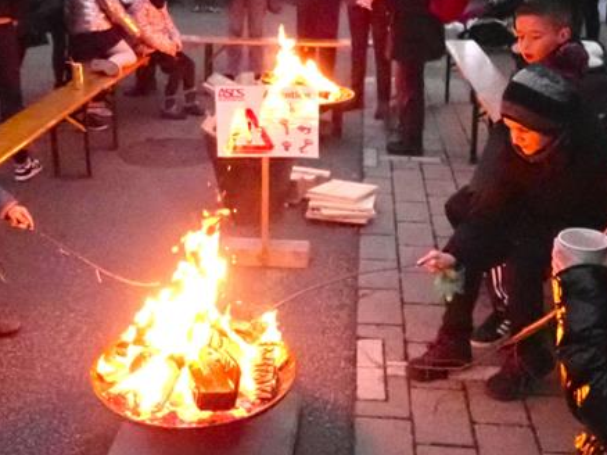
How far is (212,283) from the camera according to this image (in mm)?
3674

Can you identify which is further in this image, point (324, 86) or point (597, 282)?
point (324, 86)

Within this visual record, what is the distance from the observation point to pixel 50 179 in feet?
22.3

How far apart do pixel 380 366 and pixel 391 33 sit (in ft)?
12.3

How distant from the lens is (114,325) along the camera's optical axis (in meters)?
4.61

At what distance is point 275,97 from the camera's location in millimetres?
5077

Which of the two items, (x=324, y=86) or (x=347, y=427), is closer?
(x=347, y=427)

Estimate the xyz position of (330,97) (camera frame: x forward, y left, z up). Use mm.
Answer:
(6639, -204, 980)

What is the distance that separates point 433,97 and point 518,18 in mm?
5247

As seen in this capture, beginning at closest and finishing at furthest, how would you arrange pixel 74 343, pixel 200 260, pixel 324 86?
pixel 200 260 < pixel 74 343 < pixel 324 86

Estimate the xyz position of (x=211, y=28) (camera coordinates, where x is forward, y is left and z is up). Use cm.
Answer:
(1371, 145, 314)

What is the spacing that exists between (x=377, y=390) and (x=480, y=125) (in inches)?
198

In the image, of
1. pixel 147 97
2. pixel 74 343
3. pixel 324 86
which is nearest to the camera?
pixel 74 343

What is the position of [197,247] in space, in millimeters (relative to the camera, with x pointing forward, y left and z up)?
(3726, 448, -84)

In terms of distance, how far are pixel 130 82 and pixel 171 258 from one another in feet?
16.9

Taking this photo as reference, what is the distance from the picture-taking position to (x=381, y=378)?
4150 mm

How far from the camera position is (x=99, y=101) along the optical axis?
867 cm

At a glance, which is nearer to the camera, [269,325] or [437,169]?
[269,325]

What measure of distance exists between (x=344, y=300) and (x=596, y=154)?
175 cm

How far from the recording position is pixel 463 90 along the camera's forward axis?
32.8ft

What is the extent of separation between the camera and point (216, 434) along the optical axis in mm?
3510

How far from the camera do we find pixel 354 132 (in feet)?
26.8

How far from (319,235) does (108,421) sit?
237 cm
